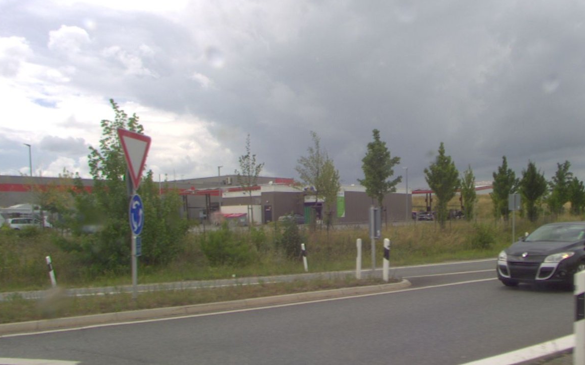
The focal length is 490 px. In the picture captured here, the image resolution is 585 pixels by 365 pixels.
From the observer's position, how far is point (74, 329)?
7.67 m

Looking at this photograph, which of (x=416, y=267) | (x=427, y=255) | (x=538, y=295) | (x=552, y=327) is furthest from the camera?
(x=427, y=255)

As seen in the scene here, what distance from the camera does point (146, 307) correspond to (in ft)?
29.1

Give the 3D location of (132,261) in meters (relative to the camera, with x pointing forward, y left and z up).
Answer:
(20.35, 6.32, -3.06)

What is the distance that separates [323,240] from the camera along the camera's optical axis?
25786 mm

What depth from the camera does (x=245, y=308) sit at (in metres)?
9.01

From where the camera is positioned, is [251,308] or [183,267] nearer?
[251,308]

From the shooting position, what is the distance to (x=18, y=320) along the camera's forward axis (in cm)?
808

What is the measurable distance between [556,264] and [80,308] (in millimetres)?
8931

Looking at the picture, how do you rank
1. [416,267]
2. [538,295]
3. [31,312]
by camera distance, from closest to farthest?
[31,312] < [538,295] < [416,267]

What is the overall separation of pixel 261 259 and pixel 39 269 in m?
8.63

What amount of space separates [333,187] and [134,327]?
26354 mm

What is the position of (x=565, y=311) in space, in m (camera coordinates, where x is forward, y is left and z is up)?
(7.38, -4.38, -1.98)

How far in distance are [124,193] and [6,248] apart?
21.0ft

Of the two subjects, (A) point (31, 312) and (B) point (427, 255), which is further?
(B) point (427, 255)

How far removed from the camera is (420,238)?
26.9 metres

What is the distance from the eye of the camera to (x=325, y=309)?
28.3ft

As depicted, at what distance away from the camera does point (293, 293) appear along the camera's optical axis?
10002mm

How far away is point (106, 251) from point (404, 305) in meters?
16.6

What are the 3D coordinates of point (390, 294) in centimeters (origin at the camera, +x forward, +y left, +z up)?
(1004, -205, -225)

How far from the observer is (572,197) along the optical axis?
190ft

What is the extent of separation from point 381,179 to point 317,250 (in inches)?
373
